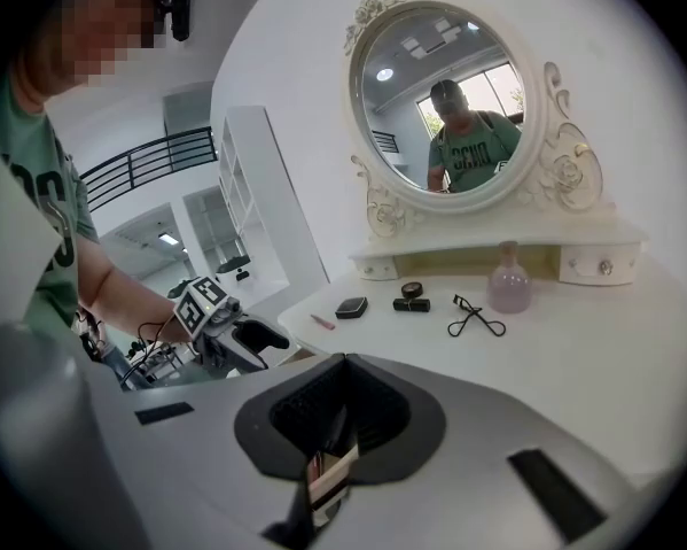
### Please compute the straight-line distance between the spot at pixel (x=317, y=173) and the spot at pixel (x=204, y=365). Give it in centimetres. Roughly is fine.
Approximately 83 cm.

### Looking at this photo, is the spot at pixel (x=317, y=173) or the spot at pixel (x=399, y=345) farther from where the picture was taken?
That's the spot at pixel (x=317, y=173).

### Is the spot at pixel (x=405, y=346) in front of the spot at pixel (x=375, y=331), as seen from the camera? True or false?
True

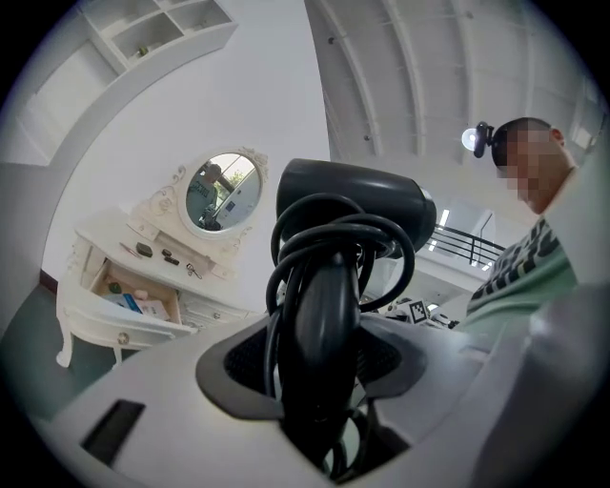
### Please compute the straight-line distance between the handle seen at (x=319, y=334) and the spot at pixel (x=274, y=290). Give it in centimetres. Roughly is fine.
Approximately 4 cm.

### Looking at this photo, is the spot at pixel (x=212, y=212) or the spot at pixel (x=322, y=233) farther from where the picture was taken?
That's the spot at pixel (x=212, y=212).

### Is the spot at pixel (x=346, y=320) in front of the spot at pixel (x=204, y=165), as seen from the camera? True or false?
True

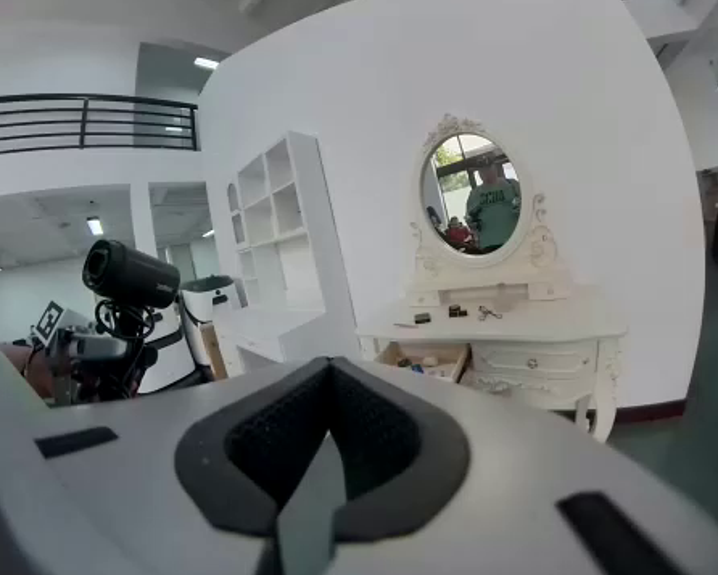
### Please compute the straight-line distance between the drawer seen at (x=427, y=359) and the hair dryer seen at (x=127, y=269). Give it in centimetres. Roughly is fine.
Approximately 96 cm.

### Looking at this photo, is the spot at pixel (x=351, y=16) or the hair dryer seen at (x=127, y=269) farther from where the picture was taken?
That's the spot at pixel (x=351, y=16).

### Is the spot at pixel (x=210, y=369) in front of the spot at pixel (x=313, y=20), as seen from the camera? True or false?
False

